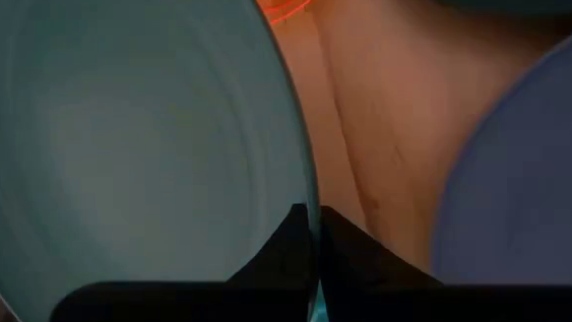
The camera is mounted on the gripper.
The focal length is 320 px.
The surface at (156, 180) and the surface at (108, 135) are 34 mm apart.
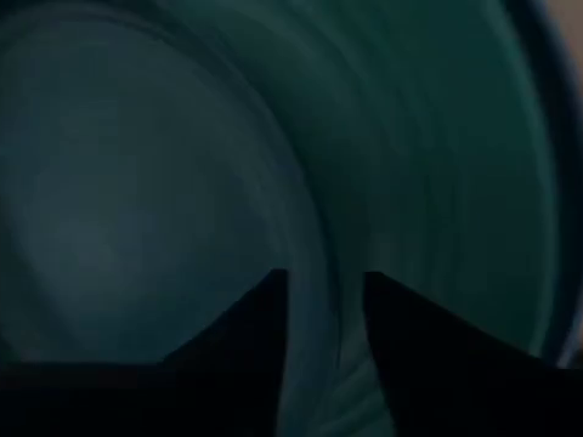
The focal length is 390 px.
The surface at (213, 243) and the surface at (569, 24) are 137 mm apart.
